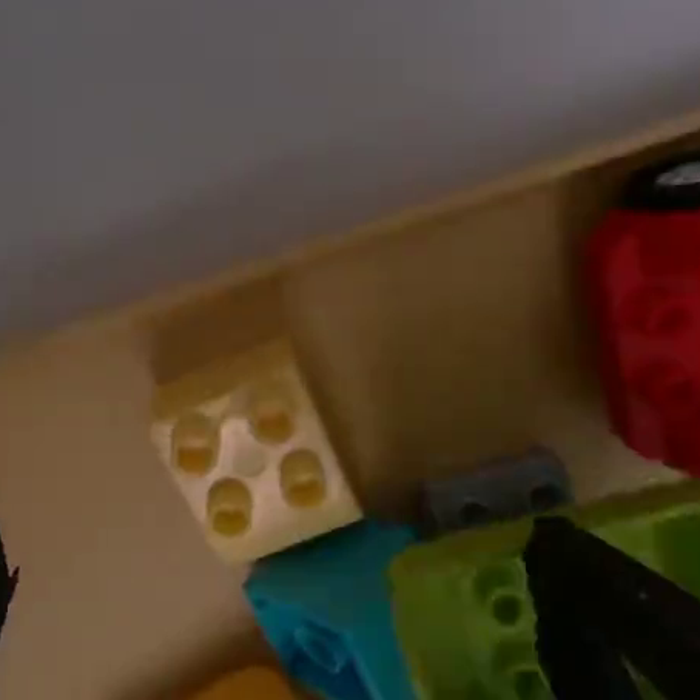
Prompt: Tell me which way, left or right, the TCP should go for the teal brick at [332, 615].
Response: Right for the teal brick at [332, 615].

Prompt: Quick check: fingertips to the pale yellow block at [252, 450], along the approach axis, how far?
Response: I'd say 30 millimeters.

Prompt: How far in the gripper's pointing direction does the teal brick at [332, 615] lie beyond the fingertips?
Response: The teal brick at [332, 615] is 17 millimeters ahead.

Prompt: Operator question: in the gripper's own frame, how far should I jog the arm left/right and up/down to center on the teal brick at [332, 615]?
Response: Move 13 millimeters right and 35 millimeters down.

